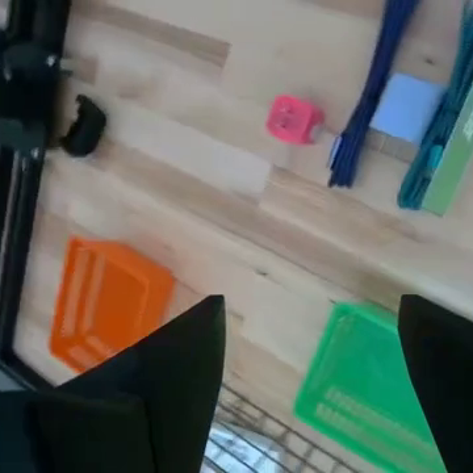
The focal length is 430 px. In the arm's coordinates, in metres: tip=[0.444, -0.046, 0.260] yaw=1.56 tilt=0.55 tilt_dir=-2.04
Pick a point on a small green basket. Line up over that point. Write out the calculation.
Small green basket: at (360, 381)
Where the gripper would land: (450, 229)
Offset right in the image ≈ -0.069 m
Offset up in the image ≈ -0.142 m
Image right, in the arm's axes = (cos(yaw), sin(yaw)) = (cos(1.56), sin(1.56)) = (0.011, 1.000)
Image up, in the arm's axes = (-sin(yaw), cos(yaw)) = (-1.000, 0.011)
Move = offset right × image right + offset up × image up = -0.069 × (0.011, 1.000) + (-0.142) × (-1.000, 0.011) = (0.141, -0.071) m
Target = tip + move = (0.444, -0.046) + (0.141, -0.071) = (0.585, -0.117) m
Distance to move = √(0.141² + (-0.071)²) = 0.158 m
Lined up before the move (within 0.02 m)? 0.158 ≥ 0.02, so no
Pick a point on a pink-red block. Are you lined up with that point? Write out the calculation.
Pink-red block: at (294, 118)
Where the gripper would land: (450, 229)
Offset right in the image ≈ -0.113 m
Offset up in the image ≈ 0.088 m
Image right, in the arm's axes = (cos(yaw), sin(yaw)) = (cos(1.56), sin(1.56)) = (0.011, 1.000)
Image up, in the arm's axes = (-sin(yaw), cos(yaw)) = (-1.000, 0.011)
Move = offset right × image right + offset up × image up = -0.113 × (0.011, 1.000) + 0.088 × (-1.000, 0.011) = (-0.089, -0.112) m
Target = tip + move = (0.444, -0.046) + (-0.089, -0.112) = (0.355, -0.158) m
Distance to move = √((-0.089)² + (-0.112)²) = 0.143 m
Lined up (within 0.02 m)? 0.143 ≥ 0.02, so no
